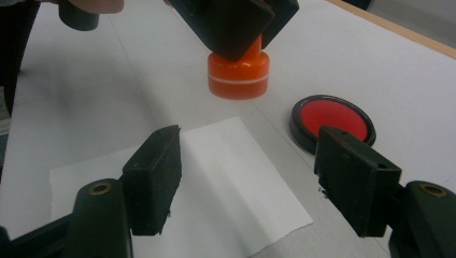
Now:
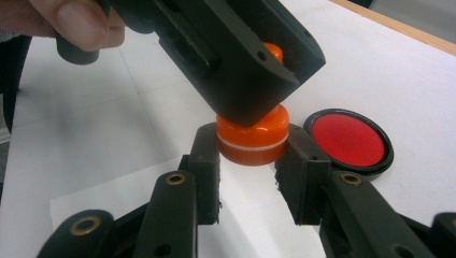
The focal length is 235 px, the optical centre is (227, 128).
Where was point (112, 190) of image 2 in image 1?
[109, 163]
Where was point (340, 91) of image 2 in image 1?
[329, 81]
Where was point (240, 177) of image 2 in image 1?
[231, 154]
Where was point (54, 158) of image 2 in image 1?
[54, 134]
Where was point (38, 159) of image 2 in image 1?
[38, 134]
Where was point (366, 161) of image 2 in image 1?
hidden
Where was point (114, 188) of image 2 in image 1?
[111, 161]
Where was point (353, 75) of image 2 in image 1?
[342, 67]
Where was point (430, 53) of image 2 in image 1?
[417, 49]
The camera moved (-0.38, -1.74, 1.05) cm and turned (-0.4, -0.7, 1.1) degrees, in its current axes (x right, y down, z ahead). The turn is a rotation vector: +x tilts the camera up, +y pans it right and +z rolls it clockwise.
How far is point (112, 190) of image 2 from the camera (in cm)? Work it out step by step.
Same point in image 1: (109, 163)
Lens distortion: small
Corrected for the turn = (109, 163) rotated by (0.4, 0.7, -1.1) degrees = (113, 163)
Shift in y = 163 - 190 = -27 px
Pixels from centre = 163 - 128 = 35 px
Depth = (focal length · move down - pixels from centre · move ahead) / shift = (235 · (-1.74) - 35 · 1.05) / (-27) = (-408.9 - 36.75) / (-27) = -445.65 / (-27) = 16.5 cm
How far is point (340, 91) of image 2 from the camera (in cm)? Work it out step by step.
Same point in image 1: (329, 81)
Lens distortion: small
Corrected for the turn = (329, 81) rotated by (0.4, 0.7, -1.1) degrees = (332, 77)
Shift in y = 77 - 91 = -14 px
Pixels from centre = 77 - 128 = -51 px
Depth = (focal length · move down - pixels from centre · move ahead) / shift = (235 · (-1.74) - (-51) · 1.05) / (-14) = (-408.9 - (-53.55)) / (-14) = -355.35 / (-14) = 25.4 cm
